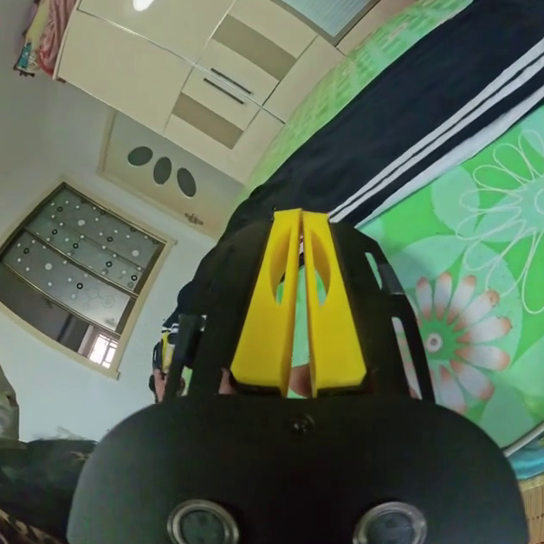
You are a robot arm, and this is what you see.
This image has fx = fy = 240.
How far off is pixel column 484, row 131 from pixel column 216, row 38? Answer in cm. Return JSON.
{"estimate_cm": 128.3}

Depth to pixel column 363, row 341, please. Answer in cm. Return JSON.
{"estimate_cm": 6.8}

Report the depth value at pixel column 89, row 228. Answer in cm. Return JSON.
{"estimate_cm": 198.5}

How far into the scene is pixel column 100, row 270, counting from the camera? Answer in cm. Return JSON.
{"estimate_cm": 193.8}

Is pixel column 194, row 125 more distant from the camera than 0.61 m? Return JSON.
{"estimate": true}

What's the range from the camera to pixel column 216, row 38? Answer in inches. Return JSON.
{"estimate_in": 31.5}

